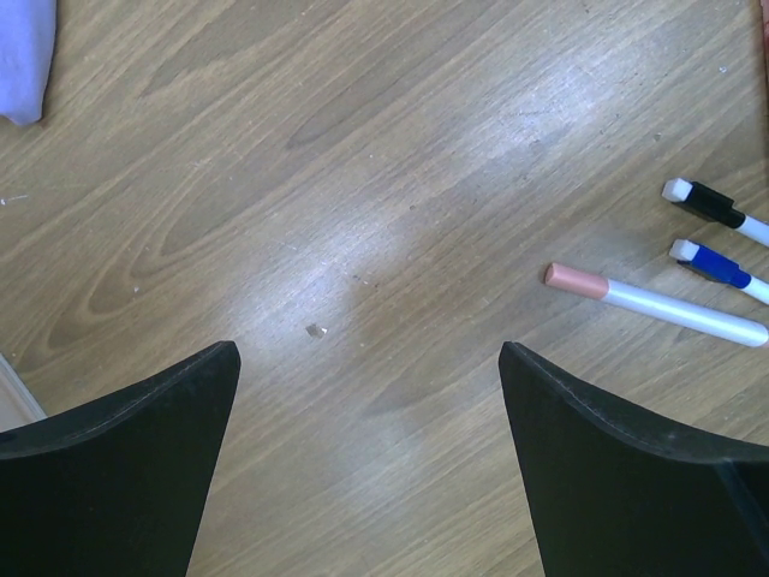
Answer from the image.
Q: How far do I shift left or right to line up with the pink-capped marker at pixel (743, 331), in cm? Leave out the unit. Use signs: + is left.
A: -19.2
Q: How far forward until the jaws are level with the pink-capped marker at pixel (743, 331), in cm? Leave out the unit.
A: 6.0
